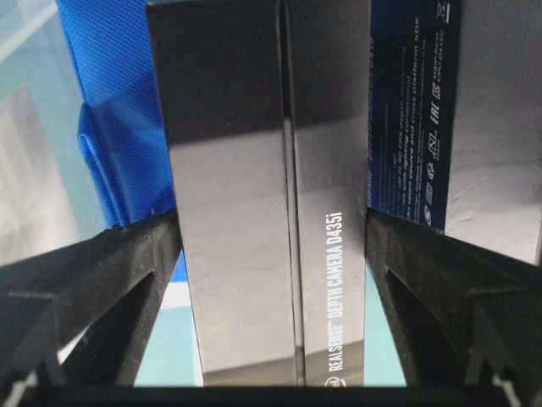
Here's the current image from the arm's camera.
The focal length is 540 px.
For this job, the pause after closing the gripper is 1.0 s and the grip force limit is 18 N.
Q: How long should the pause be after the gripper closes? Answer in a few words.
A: 1.0 s
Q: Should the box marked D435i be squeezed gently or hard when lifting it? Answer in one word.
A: Gently
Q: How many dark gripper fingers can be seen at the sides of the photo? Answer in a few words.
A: Two fingers
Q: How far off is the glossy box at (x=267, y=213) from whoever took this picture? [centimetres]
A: Estimated at 14.9 cm.
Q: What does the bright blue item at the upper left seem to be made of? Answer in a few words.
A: Woven fabric
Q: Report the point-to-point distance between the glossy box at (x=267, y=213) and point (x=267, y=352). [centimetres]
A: Looks like 4.7 cm.
